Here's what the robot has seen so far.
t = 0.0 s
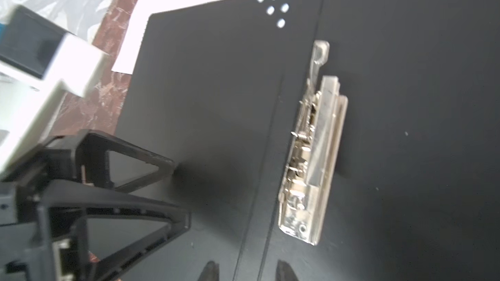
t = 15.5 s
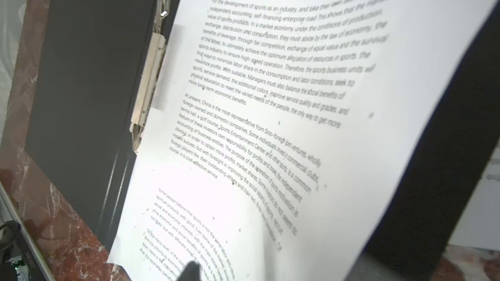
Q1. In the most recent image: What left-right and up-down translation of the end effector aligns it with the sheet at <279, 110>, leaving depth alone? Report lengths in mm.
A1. Right 24 mm / up 36 mm

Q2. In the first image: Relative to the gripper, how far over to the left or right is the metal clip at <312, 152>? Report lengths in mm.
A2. Right 50 mm

